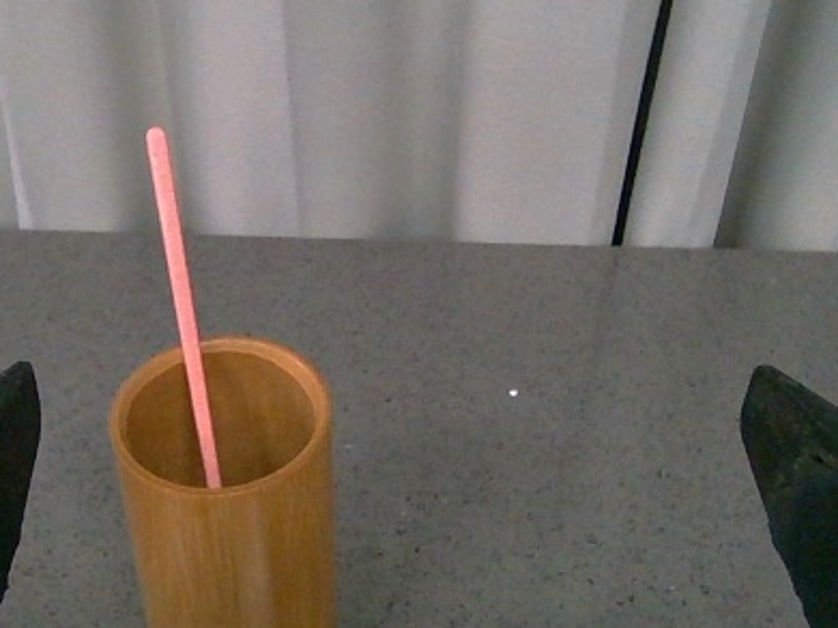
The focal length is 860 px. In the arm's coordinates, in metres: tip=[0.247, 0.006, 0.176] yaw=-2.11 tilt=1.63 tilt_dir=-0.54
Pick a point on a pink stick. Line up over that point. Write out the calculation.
Pink stick: at (181, 280)
Going straight down, the gripper lands: below the picture
Error right in the picture ≈ -0.059 m
Error up in the picture ≈ 0.202 m
Picture right, in the arm's axes = (cos(yaw), sin(yaw)) = (cos(-2.11), sin(-2.11)) = (-0.513, -0.858)
Picture up, in the arm's axes = (-sin(yaw), cos(yaw)) = (0.858, -0.513)
Move = error right * picture right + error up * picture up = -0.059 * (-0.513, -0.858) + 0.202 * (0.858, -0.513) = (0.204, -0.053) m
Target = tip + move = (0.247, 0.006) + (0.204, -0.053) = (0.451, -0.047) m
Length of the move = sqrt(0.204^2 + (-0.053)^2) = 0.211 m
Lined up already (within 0.02 m)? 0.211 >= 0.02, so no
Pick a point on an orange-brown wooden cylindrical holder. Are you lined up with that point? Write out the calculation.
Orange-brown wooden cylindrical holder: at (233, 560)
Going straight down, the gripper lands: below the picture
Error right in the picture ≈ -0.037 m
Error up in the picture ≈ 0.126 m
Picture right, in the arm's axes = (cos(yaw), sin(yaw)) = (cos(-2.11), sin(-2.11)) = (-0.513, -0.858)
Picture up, in the arm's axes = (-sin(yaw), cos(yaw)) = (0.858, -0.513)
Move = error right * picture right + error up * picture up = -0.037 * (-0.513, -0.858) + 0.126 * (0.858, -0.513) = (0.127, -0.033) m
Target = tip + move = (0.247, 0.006) + (0.127, -0.033) = (0.374, -0.027) m
Length of the move = sqrt(0.127^2 + (-0.033)^2) = 0.131 m
Lined up (within 0.02 m)? 0.131 >= 0.02, so no
